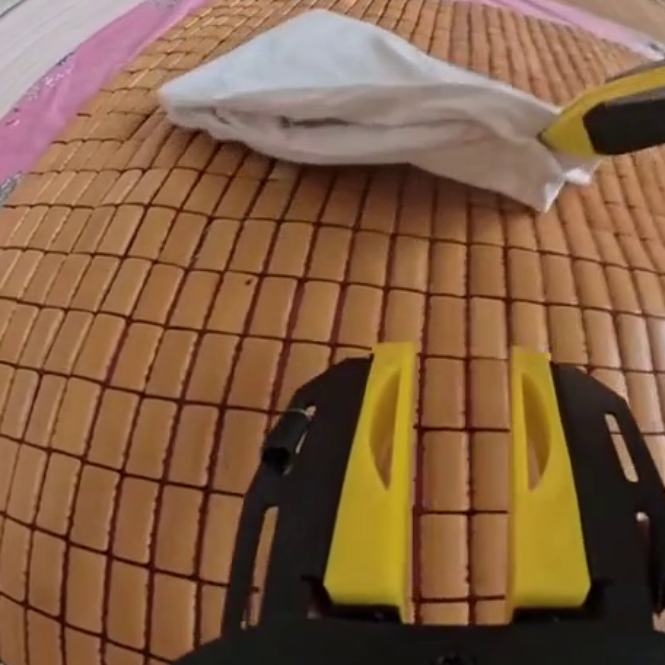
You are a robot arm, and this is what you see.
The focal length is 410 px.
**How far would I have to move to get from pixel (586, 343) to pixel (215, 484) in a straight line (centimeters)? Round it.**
28 cm or so.

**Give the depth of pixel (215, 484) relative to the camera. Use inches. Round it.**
Pixel (215, 484) sits about 9 in away.

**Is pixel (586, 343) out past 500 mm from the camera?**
no

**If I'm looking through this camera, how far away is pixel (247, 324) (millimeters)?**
Approximately 291 mm.

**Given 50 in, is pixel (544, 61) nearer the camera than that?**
yes

